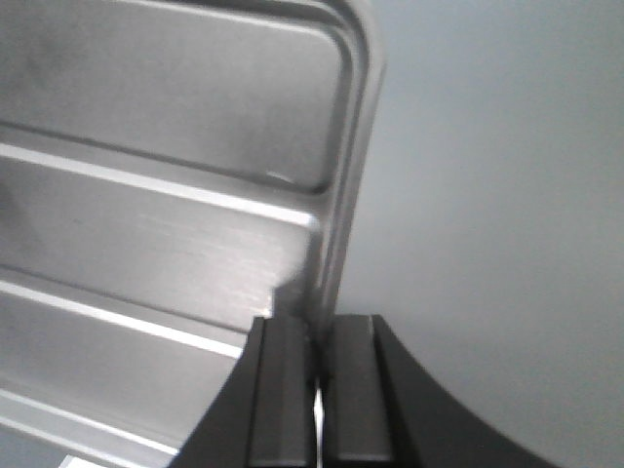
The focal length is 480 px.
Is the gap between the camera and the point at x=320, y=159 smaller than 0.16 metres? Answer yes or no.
Yes
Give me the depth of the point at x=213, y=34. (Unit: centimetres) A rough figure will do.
11
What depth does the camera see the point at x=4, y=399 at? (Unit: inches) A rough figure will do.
7
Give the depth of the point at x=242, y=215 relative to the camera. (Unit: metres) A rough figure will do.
0.12
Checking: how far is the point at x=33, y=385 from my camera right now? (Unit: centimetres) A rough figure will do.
16
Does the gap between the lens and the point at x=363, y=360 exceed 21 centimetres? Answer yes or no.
No
